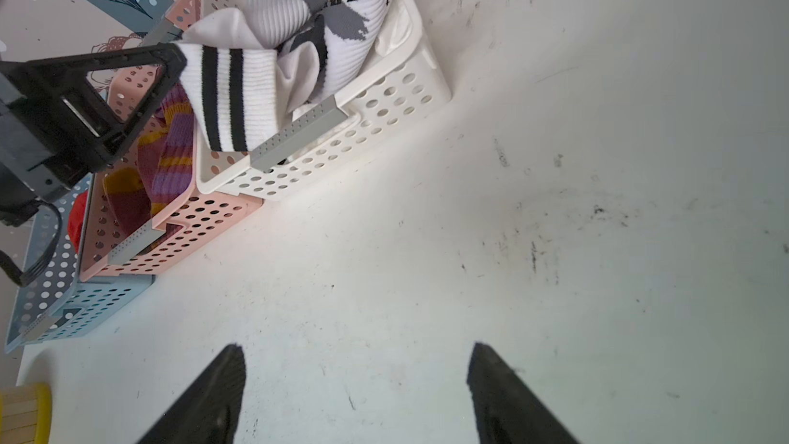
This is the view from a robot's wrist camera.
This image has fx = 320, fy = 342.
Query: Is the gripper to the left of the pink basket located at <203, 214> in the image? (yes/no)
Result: no
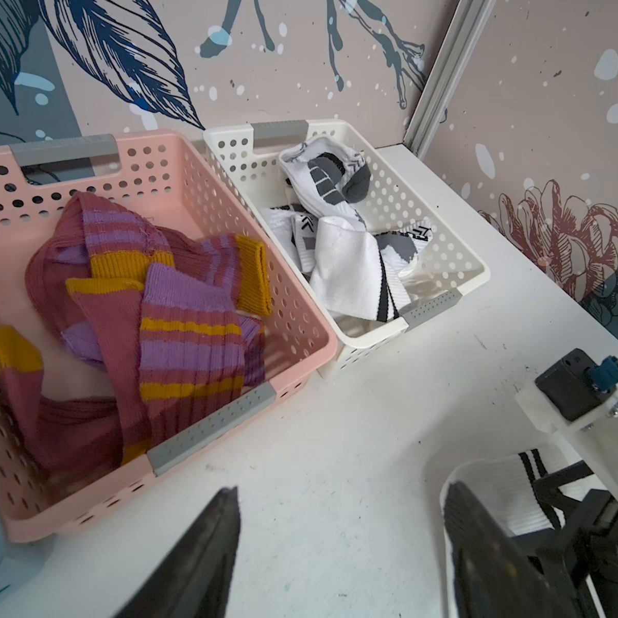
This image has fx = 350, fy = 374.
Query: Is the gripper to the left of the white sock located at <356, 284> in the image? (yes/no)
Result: yes
